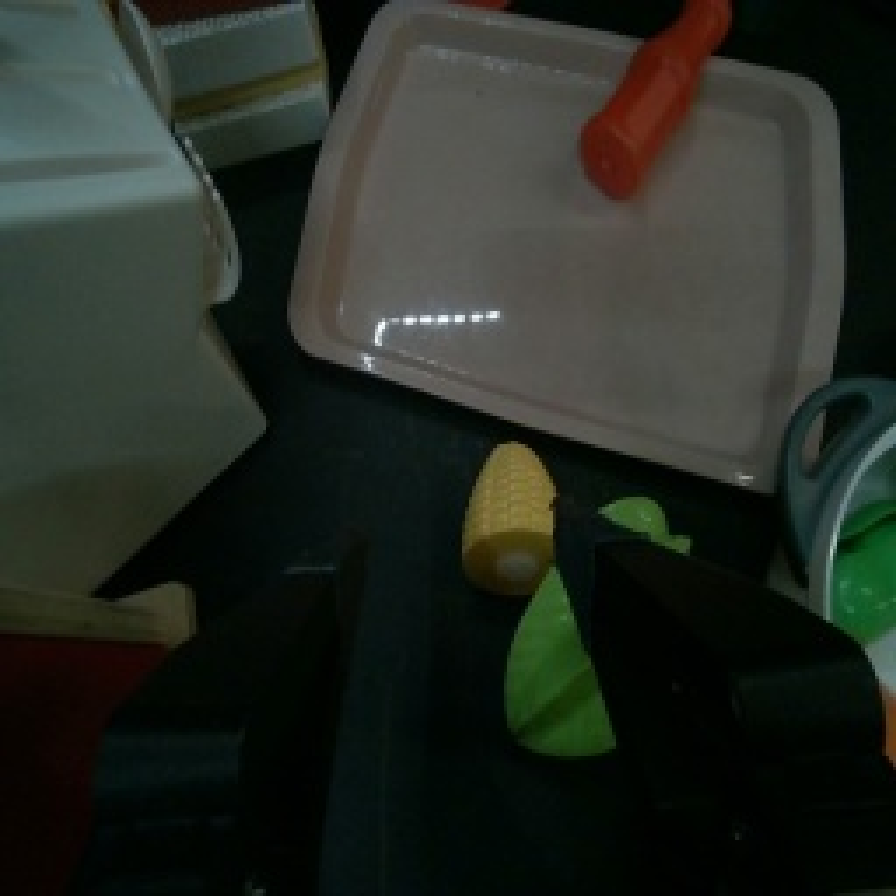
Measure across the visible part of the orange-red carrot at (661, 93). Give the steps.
True size ≈ 2.9 cm
Endpoints: (628, 73), (687, 109)
Size in pixels = √((687 − 628)² + (109 − 73)²) = 69 px
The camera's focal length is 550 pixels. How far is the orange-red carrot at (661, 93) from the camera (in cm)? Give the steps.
Distance = focal length × true size ÷ size in pixels = 550 × 2.9 ÷ 69 = 23.1 cm
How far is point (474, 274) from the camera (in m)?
0.239
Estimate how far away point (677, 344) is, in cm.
22.5
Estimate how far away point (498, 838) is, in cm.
18.8
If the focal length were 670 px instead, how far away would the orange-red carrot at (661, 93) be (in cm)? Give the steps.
Distance = focal length × true size ÷ size in pixels = 670 × 2.9 ÷ 69 = 28.2 cm
